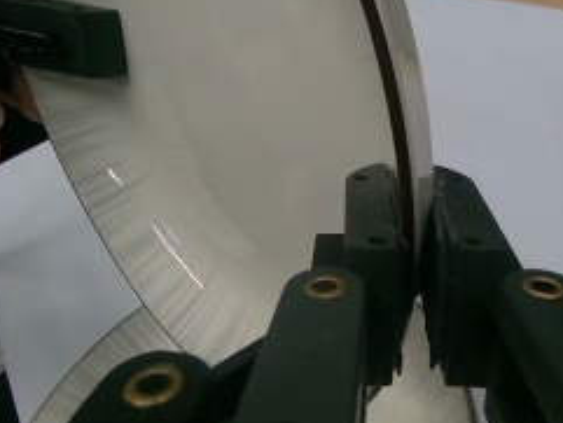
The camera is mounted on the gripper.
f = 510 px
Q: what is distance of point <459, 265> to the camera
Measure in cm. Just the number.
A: 7.5
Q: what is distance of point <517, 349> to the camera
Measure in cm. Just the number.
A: 6.1
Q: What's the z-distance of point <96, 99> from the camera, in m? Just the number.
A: 0.200
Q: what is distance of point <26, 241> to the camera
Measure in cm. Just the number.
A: 39.5
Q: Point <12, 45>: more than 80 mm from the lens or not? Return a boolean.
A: True
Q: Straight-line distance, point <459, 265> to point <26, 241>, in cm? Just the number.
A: 38.1
